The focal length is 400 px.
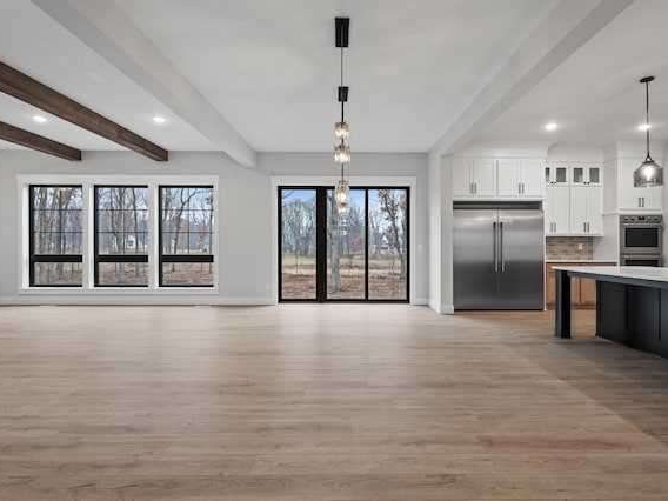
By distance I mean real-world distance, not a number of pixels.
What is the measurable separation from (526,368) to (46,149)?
7.76m

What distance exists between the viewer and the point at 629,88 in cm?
442

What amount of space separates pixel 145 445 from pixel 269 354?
191 centimetres

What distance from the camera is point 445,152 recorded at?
20.6ft

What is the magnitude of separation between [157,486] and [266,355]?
7.26 ft

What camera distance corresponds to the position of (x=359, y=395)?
2972 millimetres

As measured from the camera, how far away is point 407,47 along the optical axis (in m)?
3.52

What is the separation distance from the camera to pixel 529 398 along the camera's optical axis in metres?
2.90

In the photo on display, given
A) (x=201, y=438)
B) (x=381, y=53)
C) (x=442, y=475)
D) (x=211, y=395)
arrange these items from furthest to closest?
(x=381, y=53), (x=211, y=395), (x=201, y=438), (x=442, y=475)

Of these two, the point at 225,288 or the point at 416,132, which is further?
the point at 225,288

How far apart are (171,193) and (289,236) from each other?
2.46 meters

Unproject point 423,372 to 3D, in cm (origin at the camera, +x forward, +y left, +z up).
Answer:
(352, -80, -108)

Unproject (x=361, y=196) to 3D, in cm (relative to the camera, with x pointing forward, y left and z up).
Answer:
(764, -53, 103)

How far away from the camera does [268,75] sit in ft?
13.6

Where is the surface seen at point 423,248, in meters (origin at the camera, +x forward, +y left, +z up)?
(7.40, -1.68, 0.03)

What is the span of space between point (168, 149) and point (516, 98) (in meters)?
6.04

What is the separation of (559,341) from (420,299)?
300 centimetres

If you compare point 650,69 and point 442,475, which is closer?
point 442,475

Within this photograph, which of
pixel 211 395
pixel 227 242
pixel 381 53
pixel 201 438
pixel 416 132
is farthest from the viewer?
pixel 227 242

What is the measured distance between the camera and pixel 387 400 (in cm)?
288

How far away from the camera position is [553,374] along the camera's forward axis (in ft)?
11.2

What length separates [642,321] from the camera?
4.12 metres

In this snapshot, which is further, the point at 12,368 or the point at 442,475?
the point at 12,368
